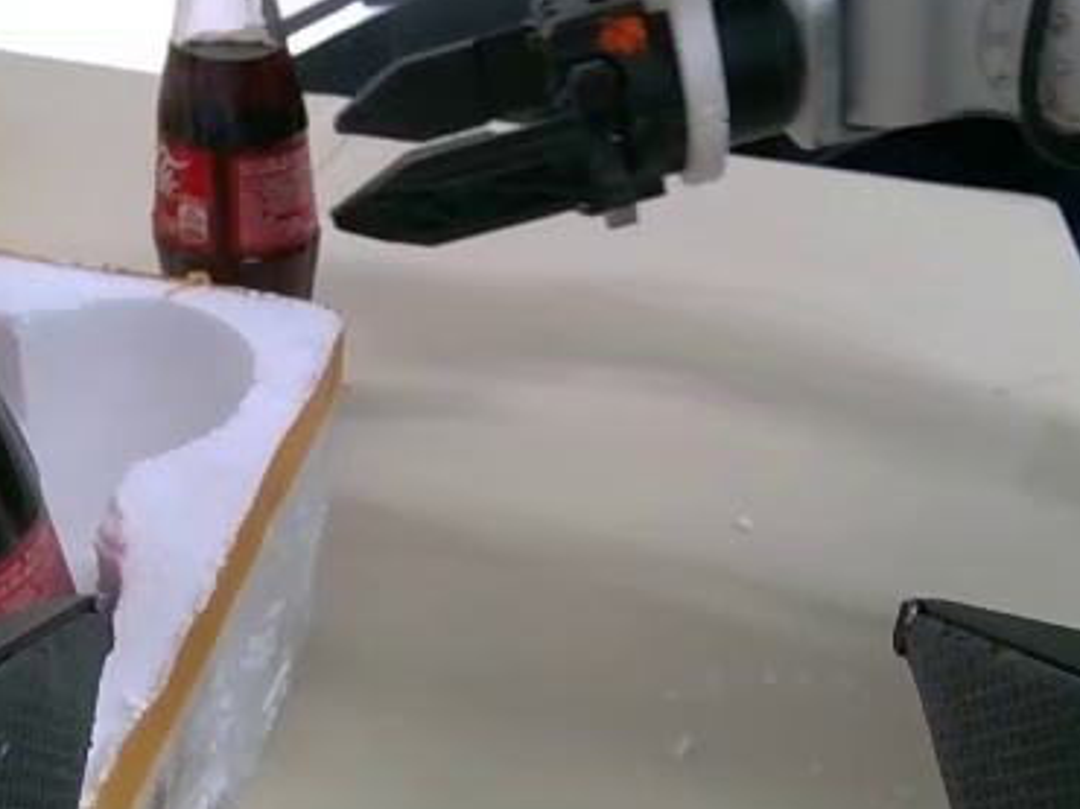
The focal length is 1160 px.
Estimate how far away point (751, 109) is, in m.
0.314
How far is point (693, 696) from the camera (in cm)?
32.7
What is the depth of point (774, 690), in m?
0.330
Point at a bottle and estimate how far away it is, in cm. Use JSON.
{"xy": [237, 205], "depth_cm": 36.6}
